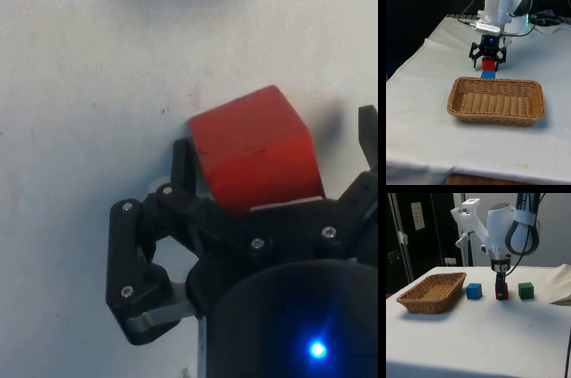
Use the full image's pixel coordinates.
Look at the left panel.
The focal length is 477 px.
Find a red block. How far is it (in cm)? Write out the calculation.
Position in the image: (256, 148)
Edge pixels: (200, 164), (311, 137)
Size in pixels = √((311 − 200)² + (164 − 137)²) = 114 px
Real size ≈ 4.8 cm
Distance = focal length × real size ÷ size in pixels = 477 × 4.8 ÷ 114 = 20.1 cm
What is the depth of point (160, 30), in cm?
21.4
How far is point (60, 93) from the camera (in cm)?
22.3
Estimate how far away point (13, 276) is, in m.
0.283
